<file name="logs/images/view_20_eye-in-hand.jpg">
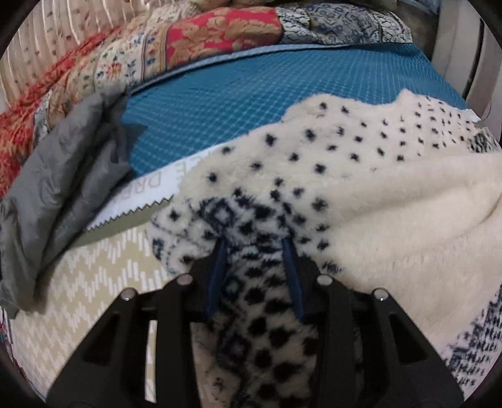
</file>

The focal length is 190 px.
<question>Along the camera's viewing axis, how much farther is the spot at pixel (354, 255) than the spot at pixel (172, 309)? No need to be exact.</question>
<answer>0.04 meters</answer>
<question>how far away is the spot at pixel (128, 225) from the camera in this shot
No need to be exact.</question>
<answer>0.15 meters</answer>
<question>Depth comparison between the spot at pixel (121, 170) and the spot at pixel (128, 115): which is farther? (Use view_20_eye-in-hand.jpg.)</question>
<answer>the spot at pixel (128, 115)</answer>
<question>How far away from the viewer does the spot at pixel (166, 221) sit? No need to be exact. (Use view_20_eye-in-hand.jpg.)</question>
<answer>0.12 meters</answer>
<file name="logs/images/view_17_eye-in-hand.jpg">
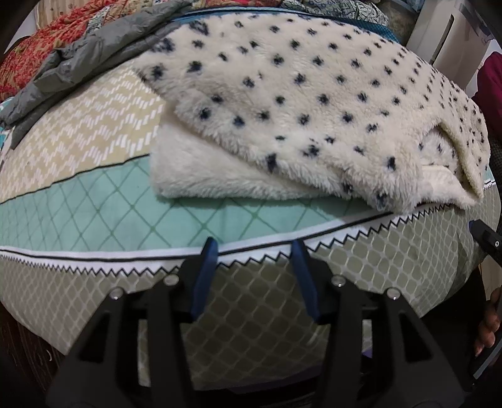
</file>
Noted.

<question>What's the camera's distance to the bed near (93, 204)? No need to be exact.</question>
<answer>0.13 meters</answer>
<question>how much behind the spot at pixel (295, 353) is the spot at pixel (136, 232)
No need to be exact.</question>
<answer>0.03 meters</answer>
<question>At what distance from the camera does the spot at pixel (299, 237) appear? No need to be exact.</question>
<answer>0.12 meters</answer>
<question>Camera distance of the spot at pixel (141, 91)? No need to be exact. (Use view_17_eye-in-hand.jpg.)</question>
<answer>0.18 meters</answer>
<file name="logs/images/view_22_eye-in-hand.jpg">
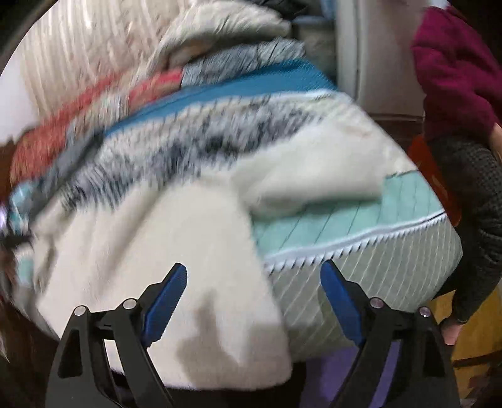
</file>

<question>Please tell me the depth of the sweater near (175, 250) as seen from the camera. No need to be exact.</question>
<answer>0.18 meters</answer>
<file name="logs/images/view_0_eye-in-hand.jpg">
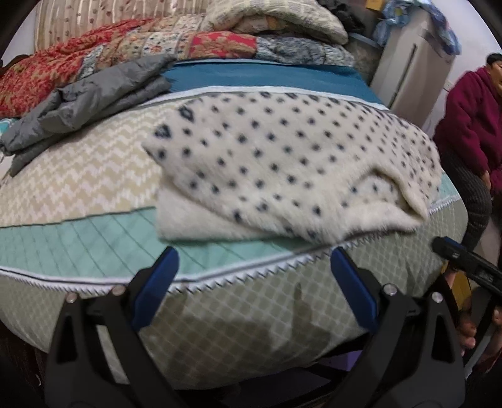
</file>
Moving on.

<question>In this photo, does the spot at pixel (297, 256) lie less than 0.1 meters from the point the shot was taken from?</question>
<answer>no</answer>
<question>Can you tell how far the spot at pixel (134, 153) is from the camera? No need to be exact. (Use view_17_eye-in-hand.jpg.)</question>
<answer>0.15 meters</answer>
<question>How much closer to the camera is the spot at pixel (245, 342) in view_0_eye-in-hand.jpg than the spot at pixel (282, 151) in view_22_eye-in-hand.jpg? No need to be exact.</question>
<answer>0.05 meters</answer>
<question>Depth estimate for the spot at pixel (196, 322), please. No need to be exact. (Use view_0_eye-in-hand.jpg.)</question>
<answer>0.14 meters</answer>
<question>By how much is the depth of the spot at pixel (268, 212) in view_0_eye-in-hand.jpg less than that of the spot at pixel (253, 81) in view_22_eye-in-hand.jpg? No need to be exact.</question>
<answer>0.32 meters</answer>
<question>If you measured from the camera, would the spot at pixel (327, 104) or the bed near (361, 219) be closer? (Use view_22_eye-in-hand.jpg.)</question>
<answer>the bed near (361, 219)</answer>
